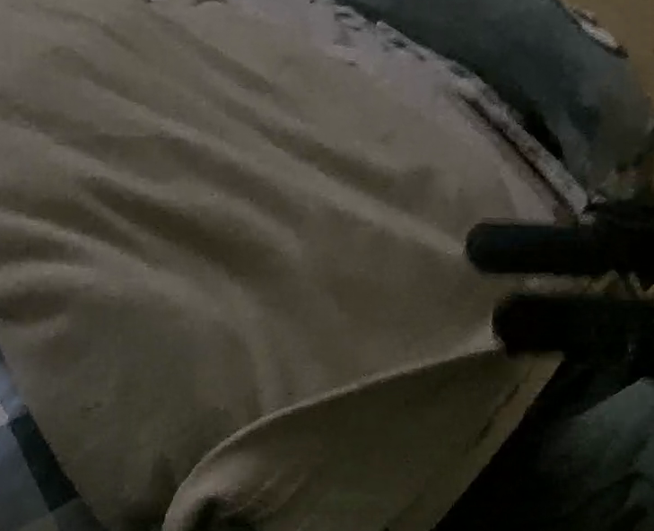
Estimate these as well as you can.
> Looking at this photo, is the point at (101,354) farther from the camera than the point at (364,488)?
No
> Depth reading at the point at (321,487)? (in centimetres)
13.7
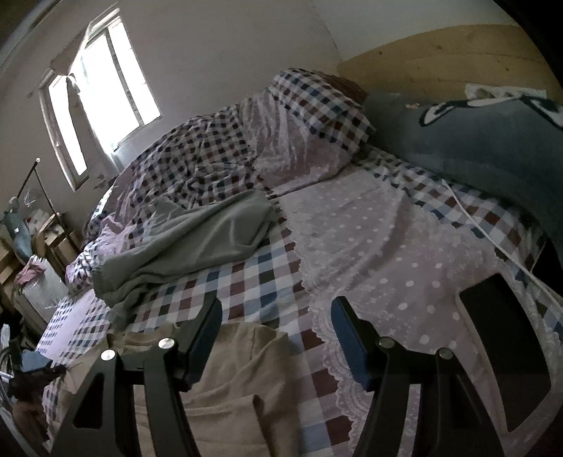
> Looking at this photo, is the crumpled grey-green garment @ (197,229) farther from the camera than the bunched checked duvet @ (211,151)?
No
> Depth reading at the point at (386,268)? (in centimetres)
24.2
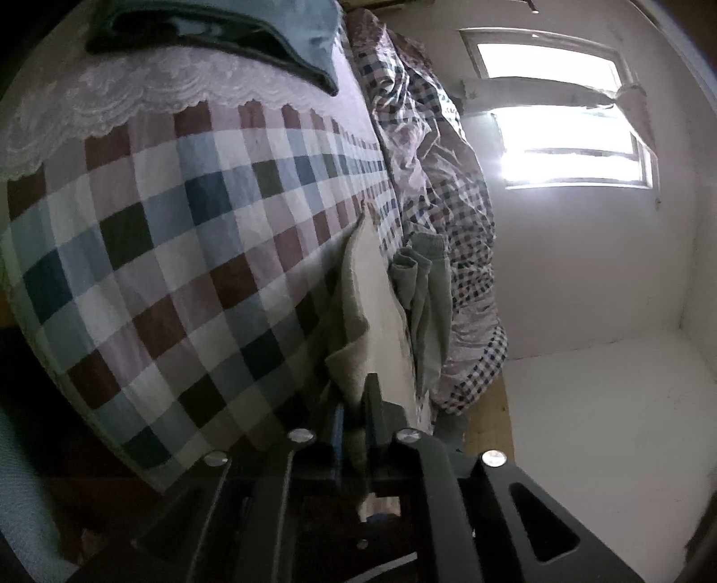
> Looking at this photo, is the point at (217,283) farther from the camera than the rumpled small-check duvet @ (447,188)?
No
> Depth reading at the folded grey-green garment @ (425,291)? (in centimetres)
54.7
